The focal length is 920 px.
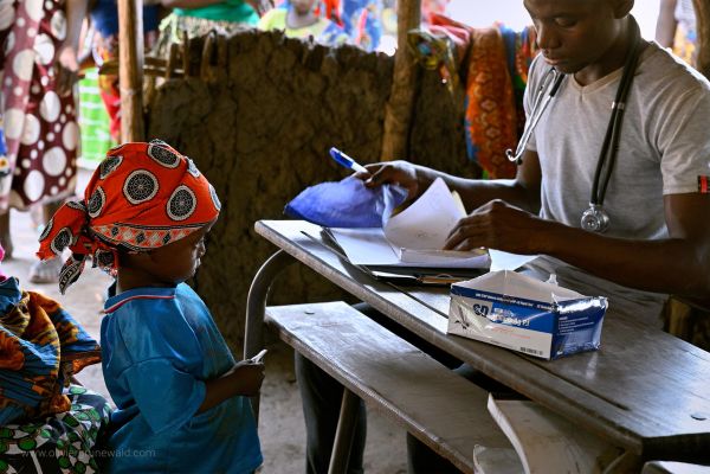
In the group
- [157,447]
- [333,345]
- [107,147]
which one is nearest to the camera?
[157,447]

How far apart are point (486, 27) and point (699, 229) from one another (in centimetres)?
194

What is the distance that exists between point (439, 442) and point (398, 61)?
2262mm

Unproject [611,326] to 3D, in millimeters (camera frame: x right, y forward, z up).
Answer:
(465, 1681, -162)

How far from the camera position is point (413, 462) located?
2.06 metres

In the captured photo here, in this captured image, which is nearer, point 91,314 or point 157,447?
point 157,447

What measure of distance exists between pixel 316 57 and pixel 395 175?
1.57 meters

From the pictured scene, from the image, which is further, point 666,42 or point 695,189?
point 666,42

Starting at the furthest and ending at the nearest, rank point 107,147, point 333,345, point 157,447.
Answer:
1. point 107,147
2. point 333,345
3. point 157,447

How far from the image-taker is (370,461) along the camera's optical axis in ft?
9.85

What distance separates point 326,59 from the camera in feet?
12.1

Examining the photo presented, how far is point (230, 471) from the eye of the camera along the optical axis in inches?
76.5

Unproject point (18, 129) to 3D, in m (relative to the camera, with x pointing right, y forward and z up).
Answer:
(-1.63, 4.47, 0.52)

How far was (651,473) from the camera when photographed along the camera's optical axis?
116 cm

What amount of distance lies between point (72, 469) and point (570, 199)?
4.29 feet

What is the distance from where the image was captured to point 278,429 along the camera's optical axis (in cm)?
317

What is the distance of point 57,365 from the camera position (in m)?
1.77

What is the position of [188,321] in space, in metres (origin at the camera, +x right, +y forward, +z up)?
(-0.34, 1.89, -0.17)

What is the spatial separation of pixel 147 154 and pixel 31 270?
3.25 m

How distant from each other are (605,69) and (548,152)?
28cm

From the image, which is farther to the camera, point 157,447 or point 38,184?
point 38,184

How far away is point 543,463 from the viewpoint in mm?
1345

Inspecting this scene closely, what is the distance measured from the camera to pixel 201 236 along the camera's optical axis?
1882 millimetres
